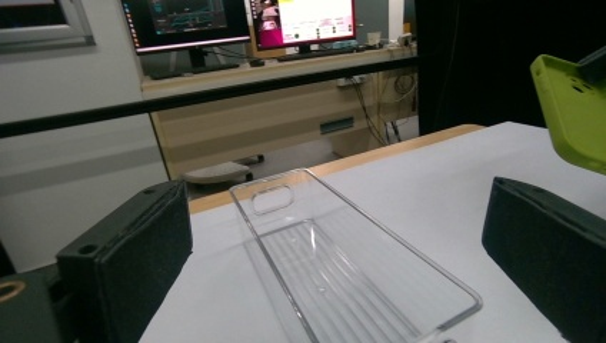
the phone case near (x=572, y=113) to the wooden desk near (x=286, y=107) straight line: 54 inches.
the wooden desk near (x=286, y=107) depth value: 63 inches.
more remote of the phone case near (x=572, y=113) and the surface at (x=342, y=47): The surface at (x=342, y=47).
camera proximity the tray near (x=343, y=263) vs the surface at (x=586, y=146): The surface at (x=586, y=146).
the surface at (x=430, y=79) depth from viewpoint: 61 inches.
